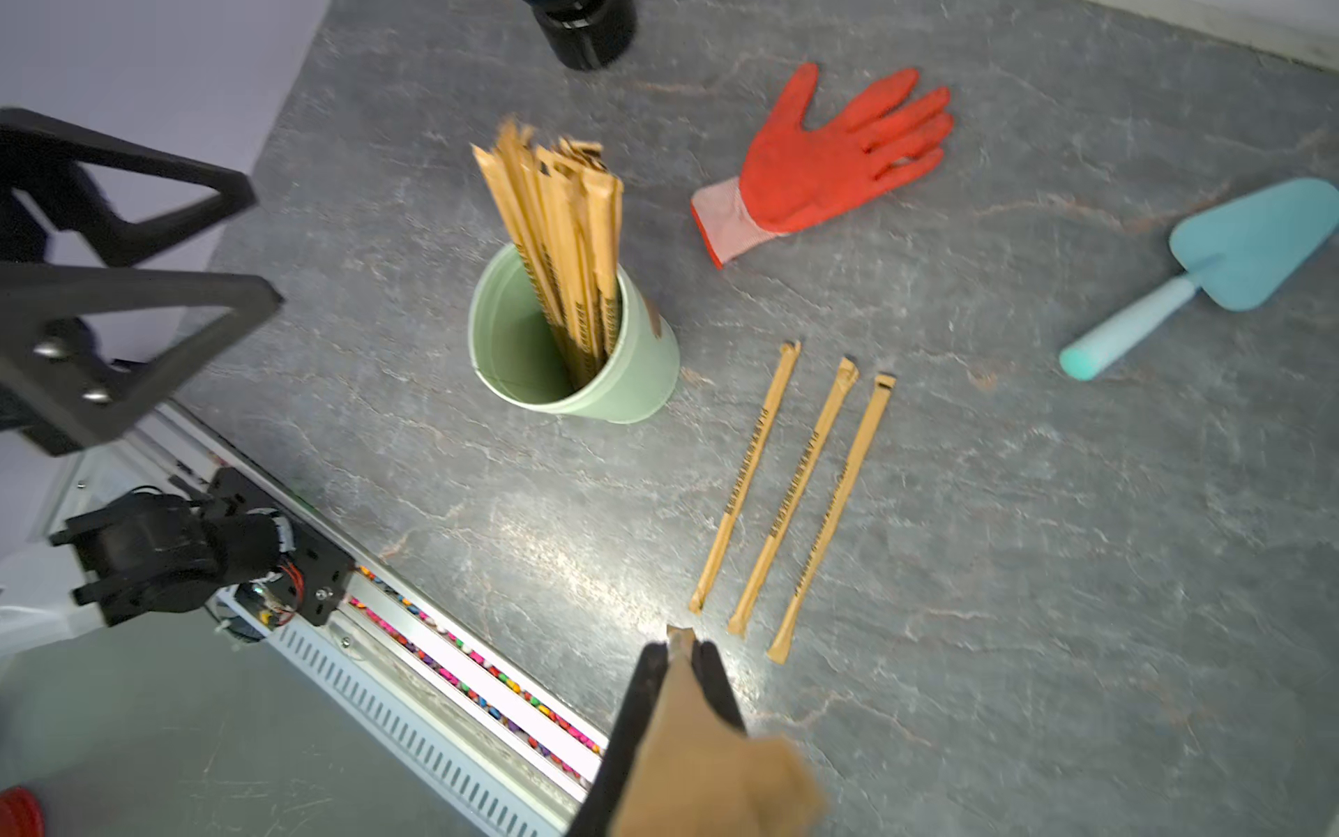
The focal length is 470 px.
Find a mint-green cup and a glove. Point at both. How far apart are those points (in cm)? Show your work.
Mint-green cup: at (513, 353), depth ≈ 33.5 cm
Glove: at (811, 176), depth ≈ 40.8 cm
Gap in the image plane ≈ 27.8 cm
Depth gap = 40.8 - 33.5 = 7.3 cm
Total distance = √(gap in the image plane² + depth gap²) = √(27.8² + 7.3²) = 28.7 cm
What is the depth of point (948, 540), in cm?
37.3
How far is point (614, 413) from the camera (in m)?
0.359
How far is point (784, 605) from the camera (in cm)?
39.2
